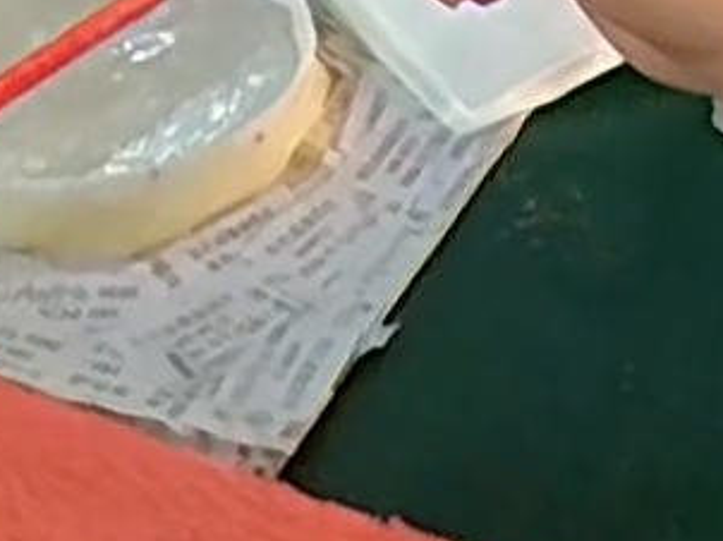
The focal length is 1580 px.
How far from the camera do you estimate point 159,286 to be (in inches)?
13.41

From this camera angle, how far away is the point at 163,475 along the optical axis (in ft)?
0.96

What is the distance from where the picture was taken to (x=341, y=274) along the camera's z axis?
34.9cm

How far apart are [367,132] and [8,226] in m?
0.09

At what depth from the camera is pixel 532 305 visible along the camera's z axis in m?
0.35

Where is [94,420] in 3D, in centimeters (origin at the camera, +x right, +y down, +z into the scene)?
(-5.0, 2.8, 30.2)

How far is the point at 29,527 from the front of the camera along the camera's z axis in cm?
28.3

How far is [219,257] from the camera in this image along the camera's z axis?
1.153 feet

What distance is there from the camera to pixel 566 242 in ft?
1.20

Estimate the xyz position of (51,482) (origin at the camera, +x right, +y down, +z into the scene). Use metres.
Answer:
(-0.056, 0.038, 0.290)

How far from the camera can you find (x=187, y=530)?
28.4 cm

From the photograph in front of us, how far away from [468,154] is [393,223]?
3.0 cm

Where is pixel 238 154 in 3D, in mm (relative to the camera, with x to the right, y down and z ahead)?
(-27, -26, 357)

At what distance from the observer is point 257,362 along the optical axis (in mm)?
325

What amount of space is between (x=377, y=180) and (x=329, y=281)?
0.124 feet
